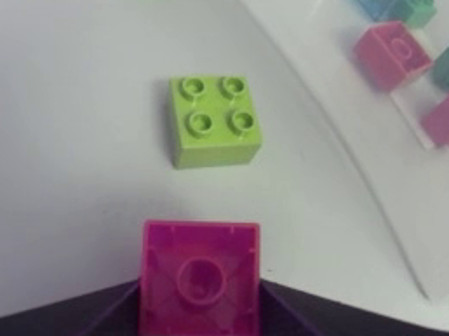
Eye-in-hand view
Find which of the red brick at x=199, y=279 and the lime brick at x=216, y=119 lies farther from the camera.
The lime brick, it's more distant.
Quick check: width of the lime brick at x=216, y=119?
The lime brick at x=216, y=119: about 3.1 cm.
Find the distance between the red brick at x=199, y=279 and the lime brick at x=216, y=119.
The distance is about 6.5 cm.
